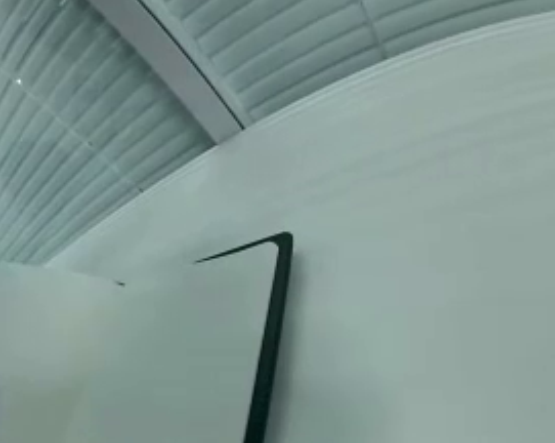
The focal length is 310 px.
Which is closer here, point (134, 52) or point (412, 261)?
point (412, 261)

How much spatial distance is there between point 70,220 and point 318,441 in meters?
0.505

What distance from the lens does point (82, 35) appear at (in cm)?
27.9

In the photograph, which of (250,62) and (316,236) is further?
(250,62)

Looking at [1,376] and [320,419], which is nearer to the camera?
[320,419]

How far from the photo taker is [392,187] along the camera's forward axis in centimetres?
17.0

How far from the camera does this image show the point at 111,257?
0.308 meters

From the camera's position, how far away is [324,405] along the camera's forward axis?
0.355 feet

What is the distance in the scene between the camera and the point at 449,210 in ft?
0.471

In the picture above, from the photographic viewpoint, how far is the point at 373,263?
14.4 cm

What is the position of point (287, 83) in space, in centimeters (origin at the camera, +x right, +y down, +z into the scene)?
(1.3, -14.6, 33.1)

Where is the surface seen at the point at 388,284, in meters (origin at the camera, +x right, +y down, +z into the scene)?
(0.049, 0.026, 0.133)

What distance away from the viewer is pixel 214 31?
0.294 metres

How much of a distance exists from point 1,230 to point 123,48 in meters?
0.434

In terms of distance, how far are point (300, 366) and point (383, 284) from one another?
0.052 metres

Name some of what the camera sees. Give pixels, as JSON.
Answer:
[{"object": "page", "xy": [107, 378]}]

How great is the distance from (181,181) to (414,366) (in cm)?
28.8

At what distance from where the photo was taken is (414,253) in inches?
5.39
